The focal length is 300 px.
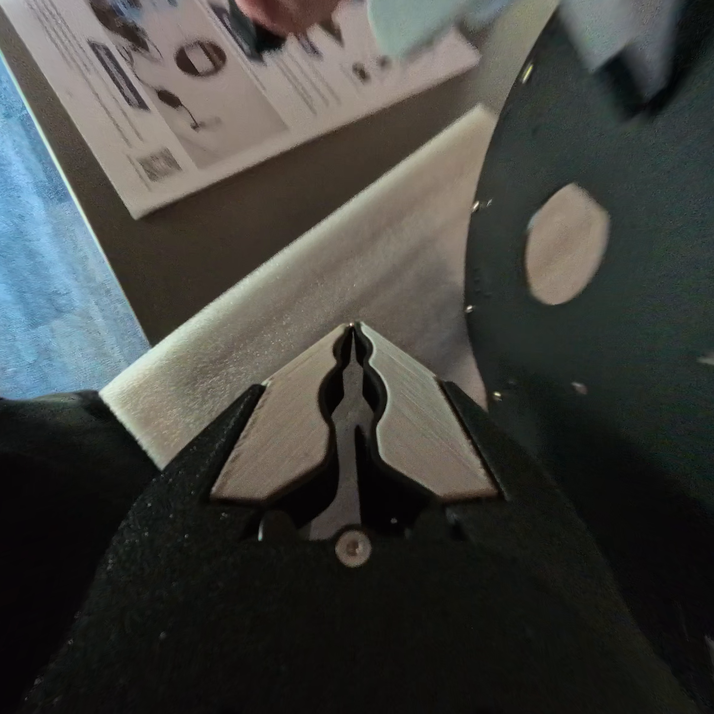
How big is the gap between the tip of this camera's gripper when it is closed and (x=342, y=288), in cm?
4.0

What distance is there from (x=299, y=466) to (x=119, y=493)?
124 mm

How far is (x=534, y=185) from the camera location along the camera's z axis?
11.4 centimetres

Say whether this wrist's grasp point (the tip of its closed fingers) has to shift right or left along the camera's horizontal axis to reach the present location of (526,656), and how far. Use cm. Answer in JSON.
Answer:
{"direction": "right", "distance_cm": 2.4}

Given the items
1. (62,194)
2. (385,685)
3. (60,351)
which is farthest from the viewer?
(62,194)

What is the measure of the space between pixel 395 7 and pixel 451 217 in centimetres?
12.9

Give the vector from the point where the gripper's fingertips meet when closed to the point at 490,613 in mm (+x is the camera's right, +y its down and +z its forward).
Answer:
(20, 53, -108)

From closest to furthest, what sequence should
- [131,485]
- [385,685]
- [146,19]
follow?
[385,685], [131,485], [146,19]

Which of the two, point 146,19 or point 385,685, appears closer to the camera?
point 385,685

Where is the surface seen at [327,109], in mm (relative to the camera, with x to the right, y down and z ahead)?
(-21, -177, 215)

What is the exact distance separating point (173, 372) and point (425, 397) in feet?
0.453

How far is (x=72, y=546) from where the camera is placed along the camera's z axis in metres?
0.117

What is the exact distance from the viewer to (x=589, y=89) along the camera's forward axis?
0.089 metres

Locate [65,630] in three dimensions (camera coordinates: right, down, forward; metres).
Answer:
(-0.094, 0.088, 0.097)

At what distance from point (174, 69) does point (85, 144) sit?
0.082 metres

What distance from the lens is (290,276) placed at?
0.179m

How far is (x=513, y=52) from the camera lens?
24.5cm

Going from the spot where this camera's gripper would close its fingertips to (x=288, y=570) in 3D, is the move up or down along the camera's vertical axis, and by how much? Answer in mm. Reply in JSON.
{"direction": "down", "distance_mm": 50}

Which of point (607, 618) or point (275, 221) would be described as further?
point (275, 221)

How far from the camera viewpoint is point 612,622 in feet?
0.152

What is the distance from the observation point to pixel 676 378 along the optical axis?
0.216 ft

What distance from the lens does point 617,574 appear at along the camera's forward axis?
9.2 centimetres

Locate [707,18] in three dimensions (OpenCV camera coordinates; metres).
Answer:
(0.070, -0.067, 0.060)

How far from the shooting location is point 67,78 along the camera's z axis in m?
0.199

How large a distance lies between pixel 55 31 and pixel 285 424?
1.079ft

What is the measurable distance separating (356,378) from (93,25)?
1.011 feet

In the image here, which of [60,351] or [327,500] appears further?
[60,351]
